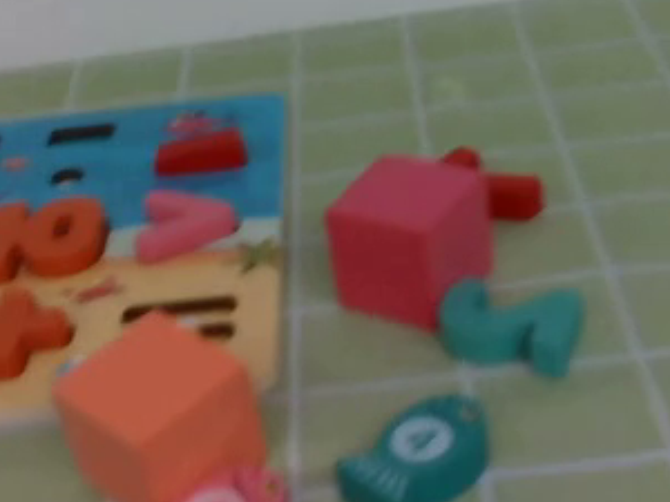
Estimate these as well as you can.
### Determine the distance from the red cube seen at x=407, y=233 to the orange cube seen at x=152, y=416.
about 9.7 centimetres

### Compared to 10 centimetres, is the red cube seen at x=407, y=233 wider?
nope

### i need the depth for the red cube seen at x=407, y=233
about 38.9 centimetres

